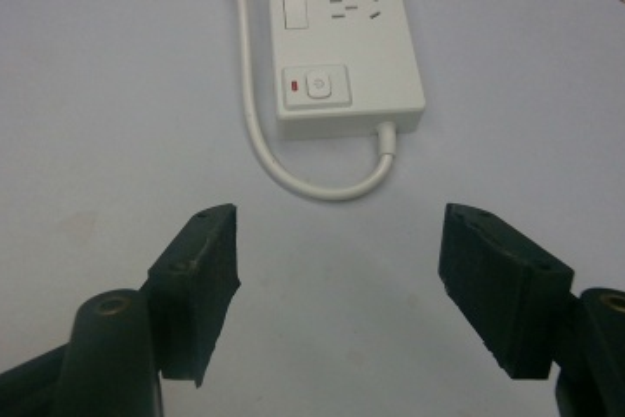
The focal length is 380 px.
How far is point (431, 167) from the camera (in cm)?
22.6
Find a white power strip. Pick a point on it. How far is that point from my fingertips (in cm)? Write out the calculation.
Where the fingertips would meet: at (334, 230), depth ≈ 11.2 cm
White power strip: at (348, 80), depth ≈ 21.7 cm
Forward = object depth − fingertip depth = 21.7 − 11.2 = 10.5 cm
Right of the fingertips ≈ 1.6 cm
Down from the fingertips ≈ -8.0 cm
Distance = √(forward² + right² + down²) = √(10.5² + 1.6² + (-8.0)²) = 13.3 cm
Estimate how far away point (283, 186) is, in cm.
22.2
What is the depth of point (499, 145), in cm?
23.2
